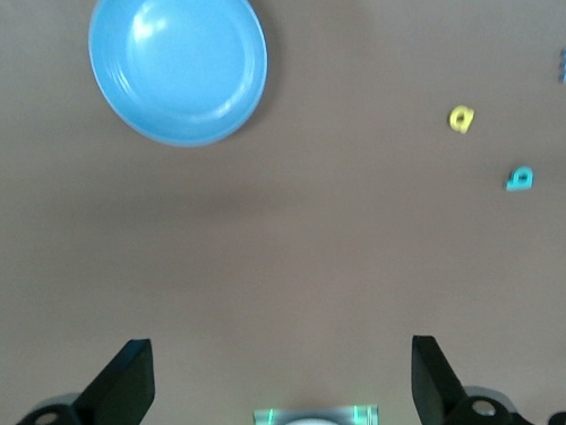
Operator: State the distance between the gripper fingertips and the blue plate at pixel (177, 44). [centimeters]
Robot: approximately 42.4 cm
